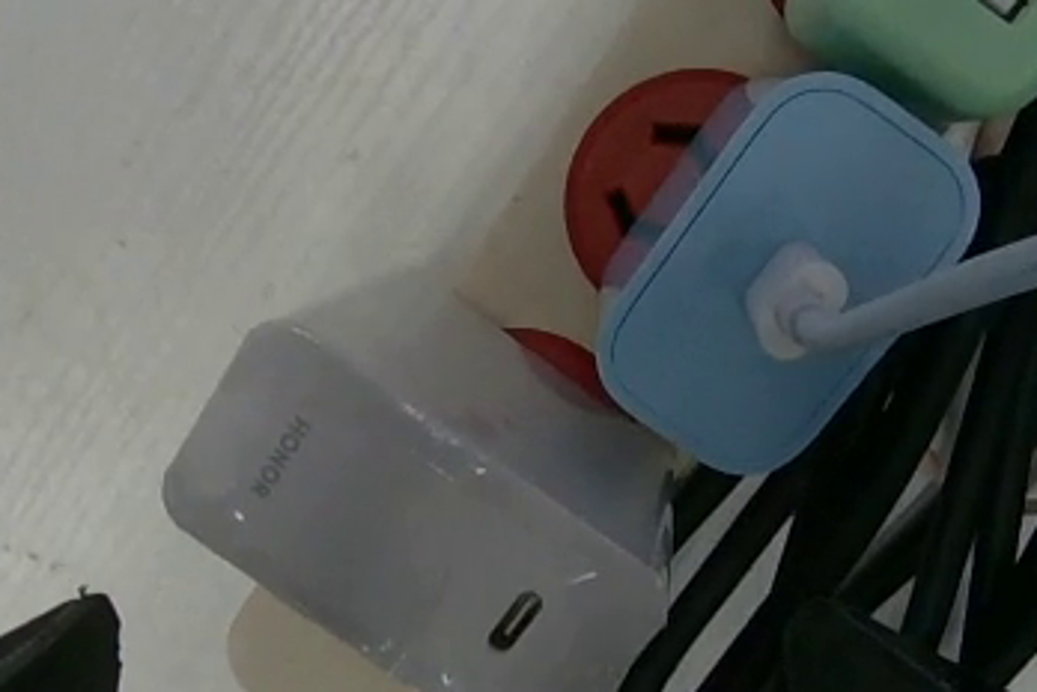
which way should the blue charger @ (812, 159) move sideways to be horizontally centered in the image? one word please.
left

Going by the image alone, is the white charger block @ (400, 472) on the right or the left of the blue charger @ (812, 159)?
left

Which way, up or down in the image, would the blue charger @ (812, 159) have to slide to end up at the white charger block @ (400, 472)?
down

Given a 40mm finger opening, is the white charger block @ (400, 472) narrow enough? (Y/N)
N

